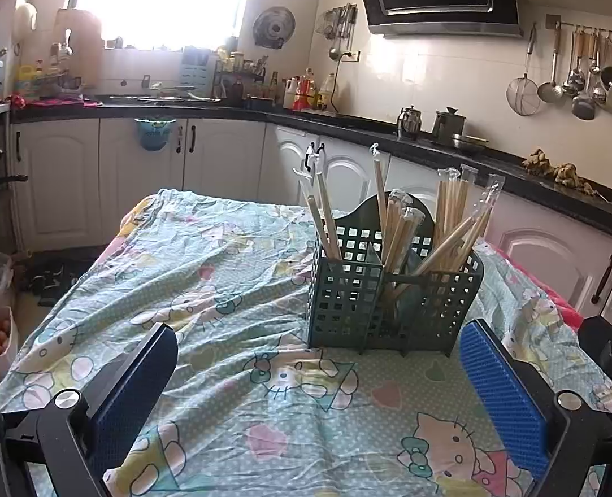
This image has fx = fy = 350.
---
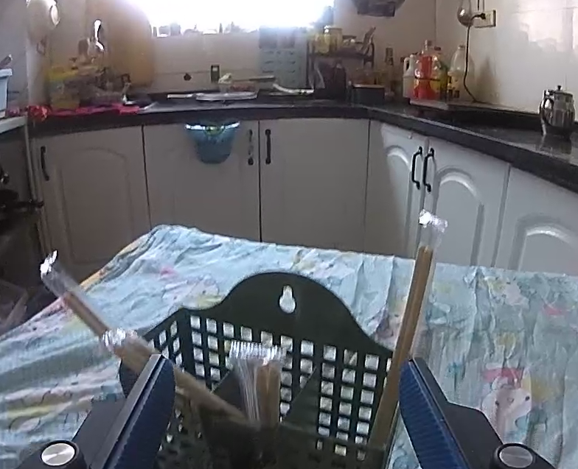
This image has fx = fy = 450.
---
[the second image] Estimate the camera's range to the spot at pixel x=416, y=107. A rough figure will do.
About 145 cm
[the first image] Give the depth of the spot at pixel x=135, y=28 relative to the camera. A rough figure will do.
About 157 cm
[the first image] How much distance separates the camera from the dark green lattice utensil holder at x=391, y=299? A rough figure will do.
About 35 cm
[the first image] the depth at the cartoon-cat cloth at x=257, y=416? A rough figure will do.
About 27 cm
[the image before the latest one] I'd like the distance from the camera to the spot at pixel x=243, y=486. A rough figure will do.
About 20 cm
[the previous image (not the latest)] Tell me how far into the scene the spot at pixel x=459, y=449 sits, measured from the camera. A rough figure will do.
About 25 cm
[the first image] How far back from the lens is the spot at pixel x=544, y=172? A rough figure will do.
About 99 cm
